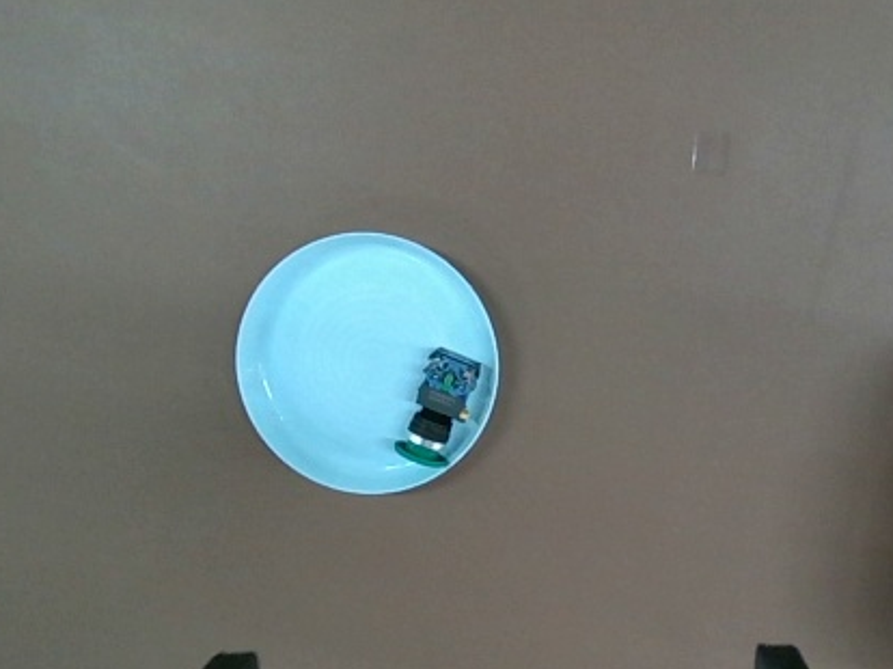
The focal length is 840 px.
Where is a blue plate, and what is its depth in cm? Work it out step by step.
Location: (311, 391)
Edge pixels: (236, 364), (501, 364)
Size in the image = 501 - 236 = 265 px
Physical size ~ 18.8 cm
Distance = focal length * physical size / size in the image = 840 * 18.8 / 265 = 59.6 cm
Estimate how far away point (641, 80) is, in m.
0.572
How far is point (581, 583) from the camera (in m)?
0.617
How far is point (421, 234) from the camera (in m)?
0.589
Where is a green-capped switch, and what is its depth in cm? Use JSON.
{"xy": [441, 406], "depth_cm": 57.4}
